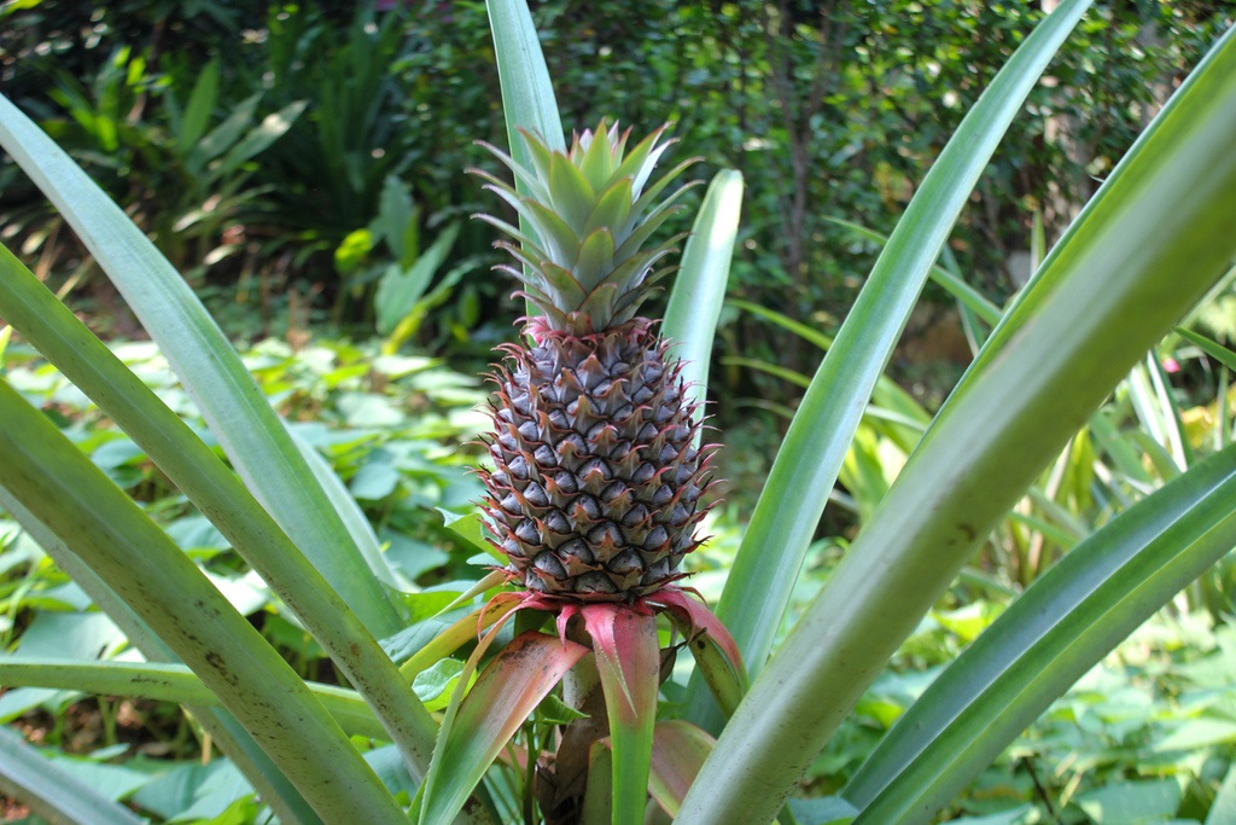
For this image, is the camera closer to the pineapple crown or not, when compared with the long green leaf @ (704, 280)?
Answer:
yes
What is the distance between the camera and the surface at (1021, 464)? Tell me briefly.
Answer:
Approximately 34.2 centimetres.
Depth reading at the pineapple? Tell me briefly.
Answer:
Roughly 55.7 centimetres from the viewpoint.
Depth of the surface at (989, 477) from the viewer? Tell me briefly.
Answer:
About 34.5 centimetres from the camera.
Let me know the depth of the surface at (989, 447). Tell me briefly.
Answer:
Roughly 34.2 centimetres from the viewpoint.
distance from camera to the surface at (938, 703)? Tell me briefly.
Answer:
Looks like 58.6 centimetres.
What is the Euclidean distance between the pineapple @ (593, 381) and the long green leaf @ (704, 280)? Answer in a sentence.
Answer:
They're about 17.1 centimetres apart.
